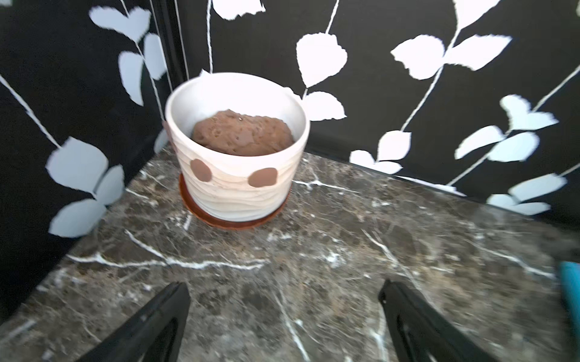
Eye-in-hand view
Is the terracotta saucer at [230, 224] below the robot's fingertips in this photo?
No.

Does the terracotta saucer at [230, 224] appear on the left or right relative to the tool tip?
From what I can see, left.

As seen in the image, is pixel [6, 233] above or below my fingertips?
In the image, pixel [6, 233] is above the fingertips.

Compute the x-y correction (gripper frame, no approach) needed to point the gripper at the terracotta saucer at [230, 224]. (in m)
Shift 0.090 m to the left and 0.135 m down.

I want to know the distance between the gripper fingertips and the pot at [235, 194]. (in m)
Close to 0.198 m.

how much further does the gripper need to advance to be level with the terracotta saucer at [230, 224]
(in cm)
20.6 cm ahead.

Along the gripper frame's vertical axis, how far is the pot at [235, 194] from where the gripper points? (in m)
The gripper's vertical error to the pot at [235, 194], expressed in its own frame, is 0.060 m down.

